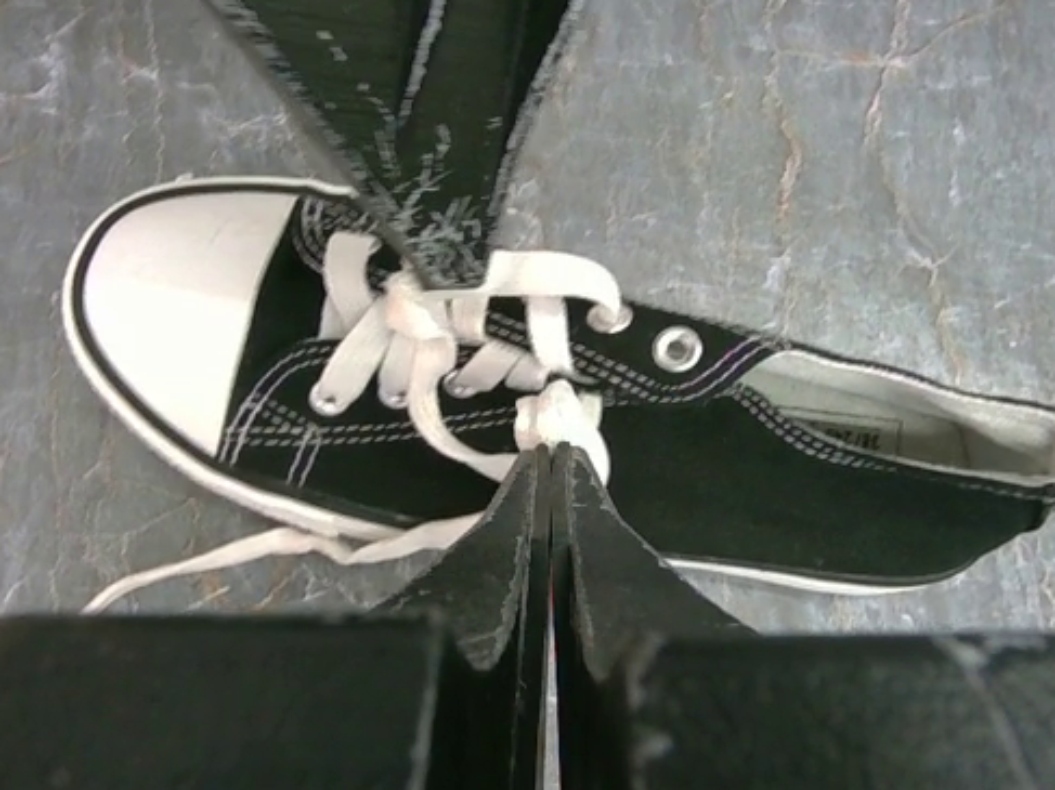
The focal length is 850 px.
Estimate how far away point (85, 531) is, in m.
0.241
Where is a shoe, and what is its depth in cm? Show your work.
Pixel: (243, 321)
Edge pixels: (88, 374), (973, 394)
Size in pixels = √((973 − 88)² + (394 − 374)²) = 885 px
Actual size ≈ 21.5 cm
Distance = focal length × actual size / size in pixels = 850 × 21.5 / 885 = 20.6 cm
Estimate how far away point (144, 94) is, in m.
0.265
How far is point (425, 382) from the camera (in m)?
0.203
